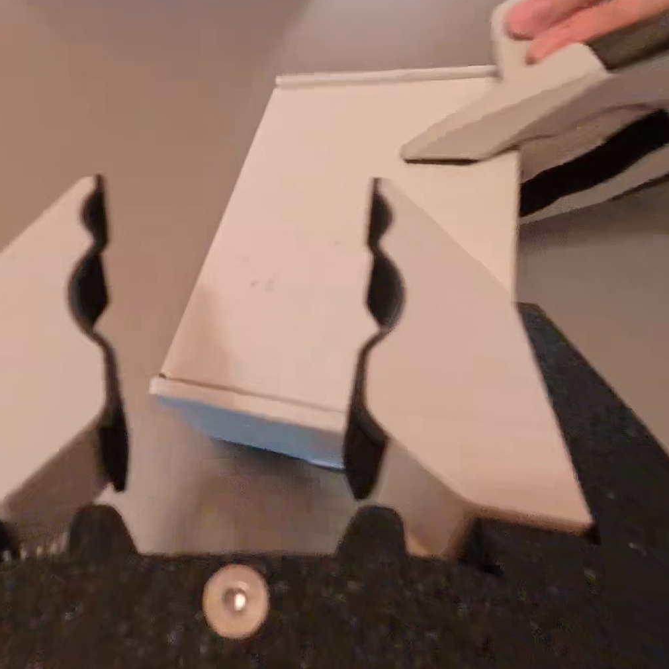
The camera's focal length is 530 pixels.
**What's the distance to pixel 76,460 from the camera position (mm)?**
Looks like 67 mm.

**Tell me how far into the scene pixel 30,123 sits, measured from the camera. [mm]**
Pixel 30,123 sits about 264 mm away.

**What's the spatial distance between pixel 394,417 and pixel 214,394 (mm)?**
About 96 mm.

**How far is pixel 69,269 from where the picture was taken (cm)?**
Roughly 9.0 cm.

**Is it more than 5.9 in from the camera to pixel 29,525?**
No

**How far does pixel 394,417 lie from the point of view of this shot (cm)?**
About 7.8 cm.

